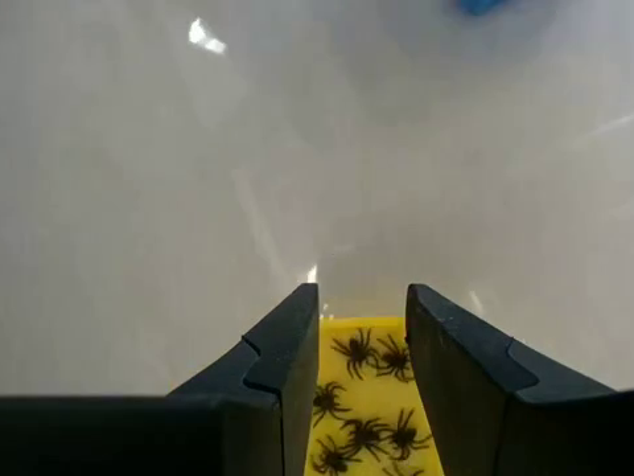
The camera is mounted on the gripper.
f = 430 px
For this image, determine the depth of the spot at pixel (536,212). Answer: 10.5 inches
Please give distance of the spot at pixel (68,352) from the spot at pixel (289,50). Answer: 10.6 inches
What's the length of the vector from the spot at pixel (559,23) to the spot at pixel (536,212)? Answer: 4.8 inches
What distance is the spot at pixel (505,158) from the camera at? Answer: 10.7 inches
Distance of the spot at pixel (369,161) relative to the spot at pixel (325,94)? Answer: 2.2 inches
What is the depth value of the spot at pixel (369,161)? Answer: 11.2 inches
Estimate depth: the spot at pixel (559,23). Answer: 10.5 inches
